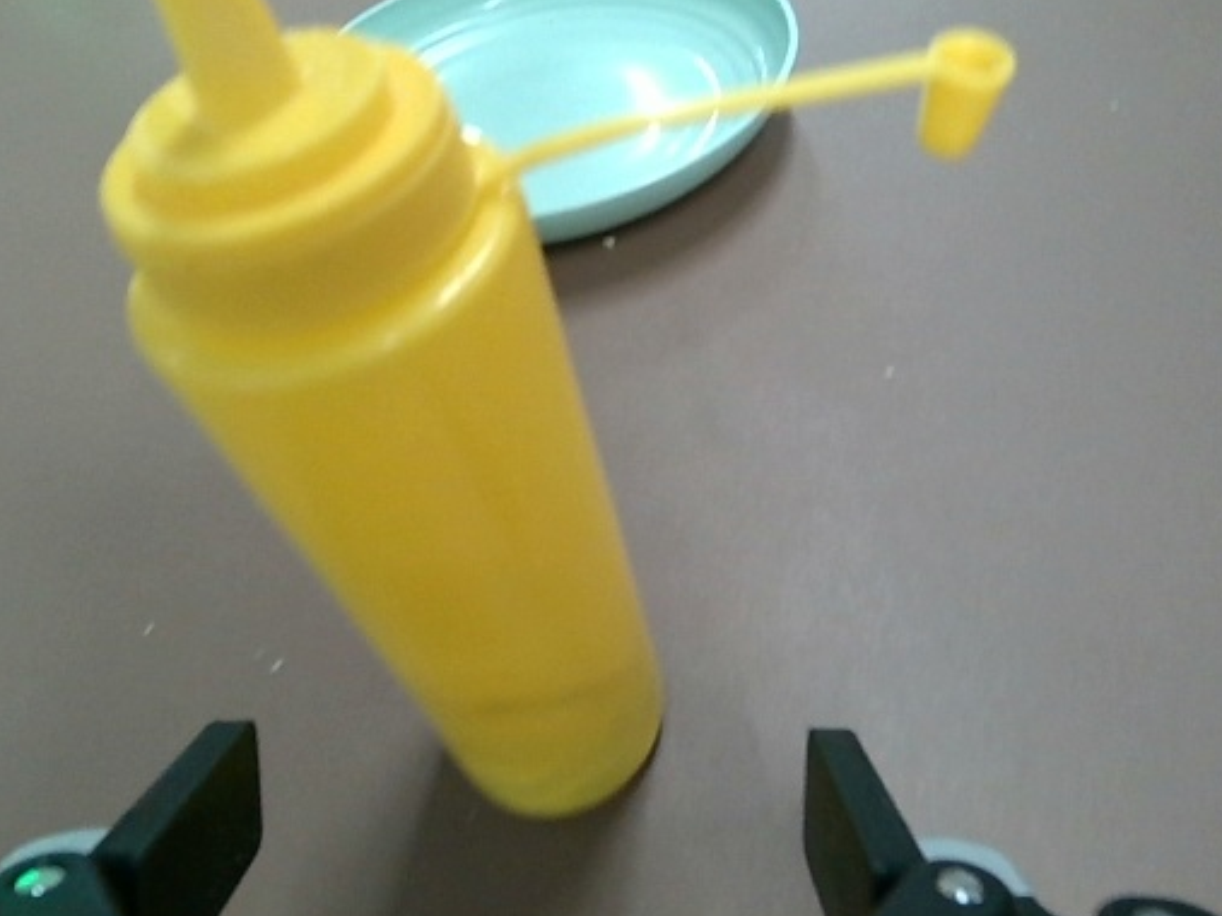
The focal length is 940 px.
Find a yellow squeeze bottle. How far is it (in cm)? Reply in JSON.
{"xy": [343, 302], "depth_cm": 8.9}
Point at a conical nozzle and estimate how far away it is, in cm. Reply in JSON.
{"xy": [215, 13], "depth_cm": 8.4}
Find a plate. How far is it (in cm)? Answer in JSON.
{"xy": [545, 42], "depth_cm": 39.9}
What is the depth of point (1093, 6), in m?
0.36
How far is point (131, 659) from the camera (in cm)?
23.4
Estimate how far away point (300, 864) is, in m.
0.19
